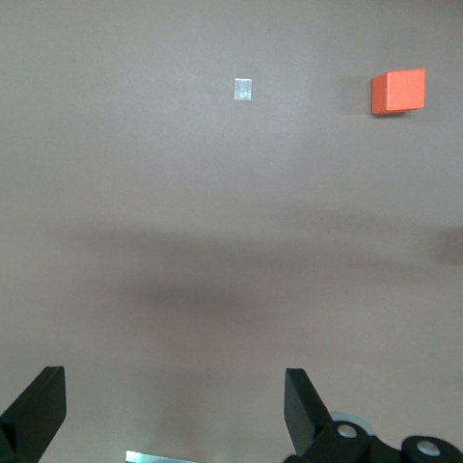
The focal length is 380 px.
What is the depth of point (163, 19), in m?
0.529
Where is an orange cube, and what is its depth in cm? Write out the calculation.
Pixel: (399, 91)
Endpoints: (397, 70), (400, 112)
Apparent size = sqrt((400 - 397)^2 + (112 - 70)^2) = 42 px
True size: about 5.4 cm
Depth = focal length * true size / apparent size = 380 * 5.4 / 42 = 48.9 cm
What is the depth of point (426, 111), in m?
0.542
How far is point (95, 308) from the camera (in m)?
0.627
